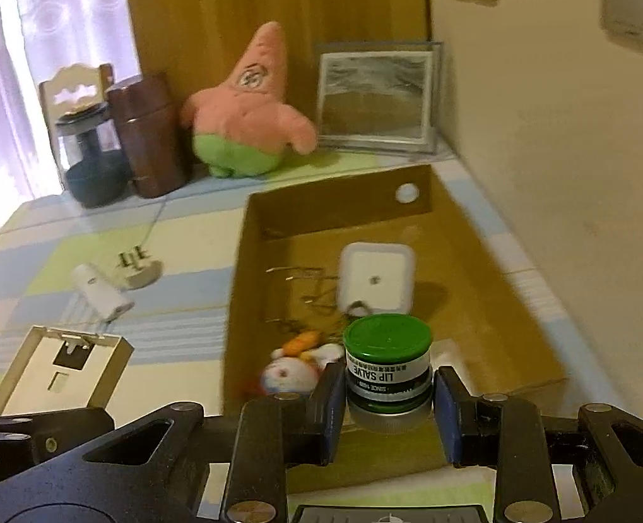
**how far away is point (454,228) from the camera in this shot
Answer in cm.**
It's roughly 47.4 centimeters from the lens.

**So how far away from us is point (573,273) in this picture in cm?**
The depth is 37.6 centimeters.

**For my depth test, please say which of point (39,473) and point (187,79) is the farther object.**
The farther one is point (187,79).

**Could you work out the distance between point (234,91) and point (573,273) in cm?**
About 55.2 centimeters apart.

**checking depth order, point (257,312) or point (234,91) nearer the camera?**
Point (257,312) is in front.

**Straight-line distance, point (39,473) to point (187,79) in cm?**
Somewhere around 80.5 centimeters.

